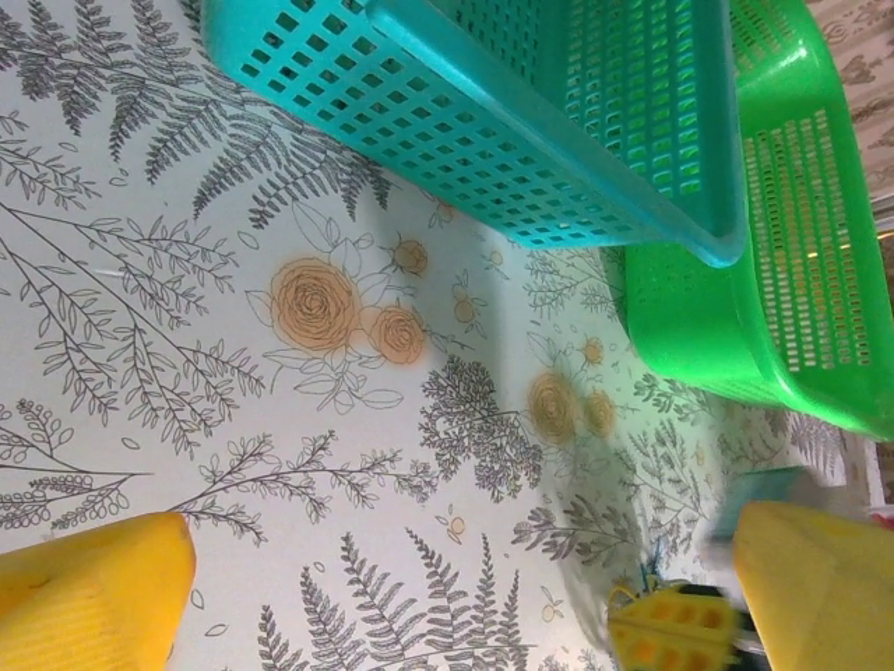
In the end effector's frame, what is the left/right and up/down move toward the teal basket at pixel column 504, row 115? -> 0.5 in right, 2.4 in up
In a straight line, how far is the floral table cover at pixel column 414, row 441 from the fingertips? -> around 5.8 in
How far is the teal basket from me, looking through this camera? -> around 6.3 in
